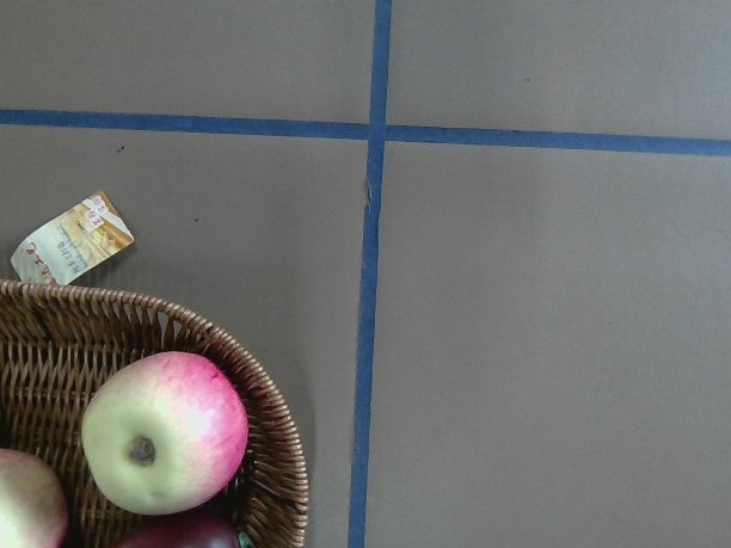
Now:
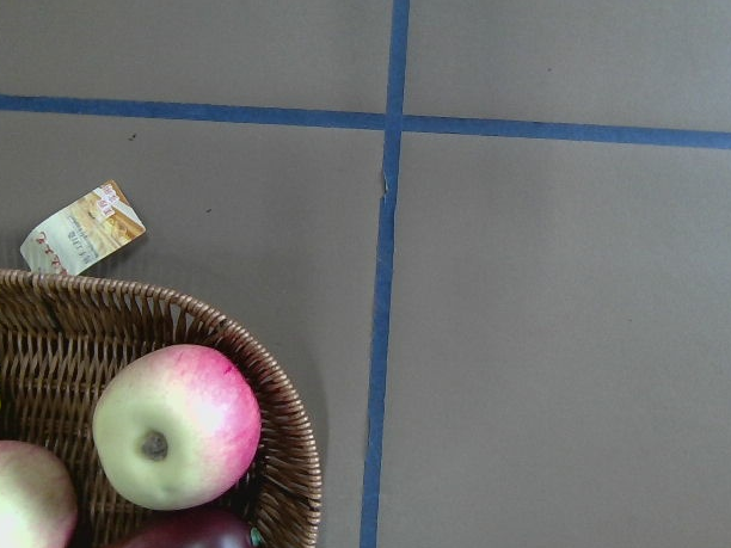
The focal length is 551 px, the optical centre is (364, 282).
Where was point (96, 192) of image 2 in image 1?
[85, 203]
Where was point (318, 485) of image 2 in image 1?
[305, 488]
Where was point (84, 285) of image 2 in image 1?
[73, 295]
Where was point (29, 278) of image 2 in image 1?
[19, 288]
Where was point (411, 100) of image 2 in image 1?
[393, 111]
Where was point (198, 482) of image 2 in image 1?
[186, 487]
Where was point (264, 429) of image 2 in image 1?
[252, 434]
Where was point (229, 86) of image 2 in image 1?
[216, 98]
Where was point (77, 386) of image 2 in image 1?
[67, 394]
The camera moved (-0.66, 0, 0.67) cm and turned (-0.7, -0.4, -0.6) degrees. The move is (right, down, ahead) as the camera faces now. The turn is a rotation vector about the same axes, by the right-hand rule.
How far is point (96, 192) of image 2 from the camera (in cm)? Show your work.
Same point in image 1: (85, 203)
Lens distortion: small
Without the rotation = (85, 203) rotated by (0.7, 0.4, 0.6) degrees = (90, 194)
Parallax in x = 90 - 96 = -6 px, too small to triangulate
Estimated depth ≈ 33.7 cm
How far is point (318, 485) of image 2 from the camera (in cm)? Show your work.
Same point in image 1: (305, 488)
Lens distortion: small
Without the rotation = (305, 488) rotated by (0.7, 0.4, 0.6) degrees = (307, 480)
Parallax in x = 307 - 318 = -11 px
Pixels from centre = 307 - 364 = -57 px
Depth = (focal length * move right - pixels from centre * move ahead) / parallax = (551 * (-0.66) - (-57) * 0.67) / (-11) = (-363.66 - (-38.19)) / (-11) = -325.47 / (-11) = 29.6 cm
